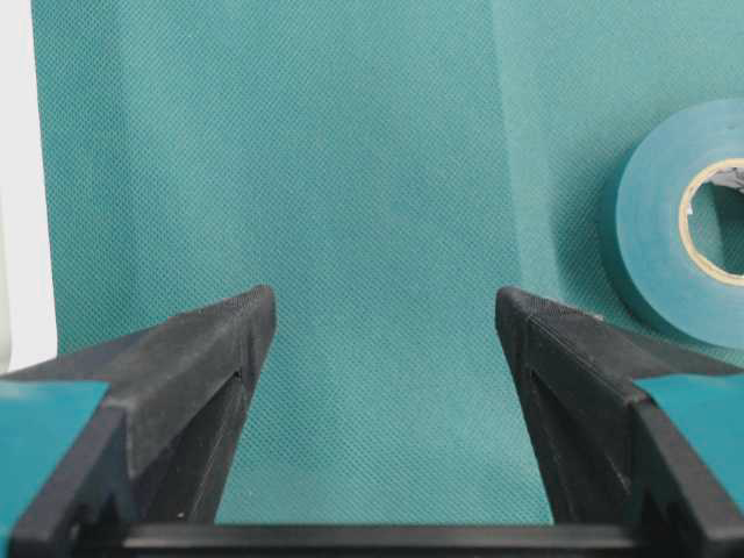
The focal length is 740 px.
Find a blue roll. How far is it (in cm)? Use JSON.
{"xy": [659, 273], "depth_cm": 20.8}
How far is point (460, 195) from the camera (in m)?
0.230
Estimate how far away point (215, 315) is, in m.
0.136
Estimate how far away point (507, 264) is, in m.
0.227
